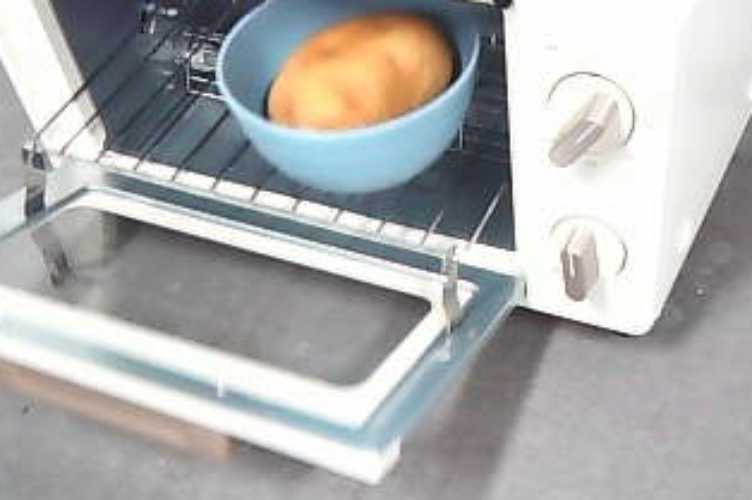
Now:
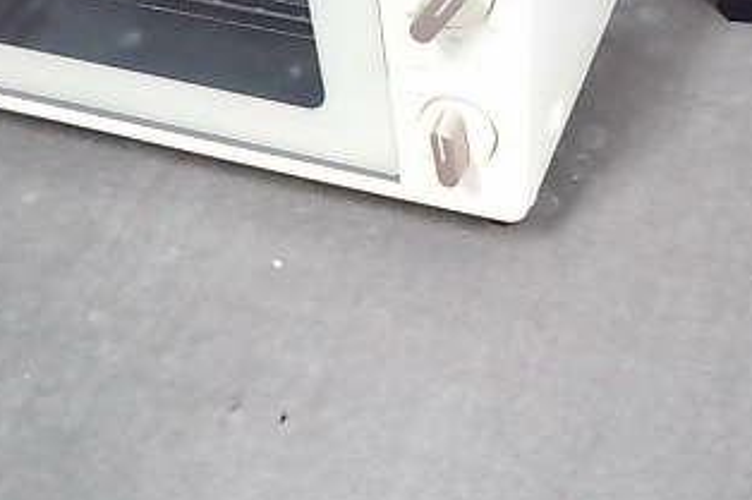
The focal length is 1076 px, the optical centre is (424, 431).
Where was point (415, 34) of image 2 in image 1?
[553, 159]
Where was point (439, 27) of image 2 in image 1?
[578, 153]
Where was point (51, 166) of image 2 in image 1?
[195, 263]
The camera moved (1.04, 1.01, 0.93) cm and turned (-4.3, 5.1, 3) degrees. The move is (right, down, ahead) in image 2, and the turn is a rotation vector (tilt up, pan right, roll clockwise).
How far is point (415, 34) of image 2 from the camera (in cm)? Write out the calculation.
Same point in image 1: (553, 159)
Lens distortion: small
Corrected for the turn = (553, 159) rotated by (4.3, -5.1, -3) degrees = (442, 69)
Disparity in y = 69 - 34 = 35 px
Pixels from centre = 69 - 431 = -362 px
Depth = (focal length * move down - pixels from centre * move ahead) / disparity = (1076 * 1.01 - (-362) * 0.93) / 35 = (1086.76 - (-336.66)) / 35 = 1423.42 / 35 = 40.7 cm
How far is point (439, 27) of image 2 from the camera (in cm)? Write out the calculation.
Same point in image 1: (578, 153)
Lens distortion: small
Corrected for the turn = (578, 153) rotated by (4.3, -5.1, -3) degrees = (467, 62)
Disparity in y = 62 - 27 = 35 px
Pixels from centre = 62 - 431 = -369 px
Depth = (focal length * move down - pixels from centre * move ahead) / disparity = (1076 * 1.01 - (-369) * 0.93) / 35 = (1086.76 - (-343.17)) / 35 = 1429.93 / 35 = 40.9 cm
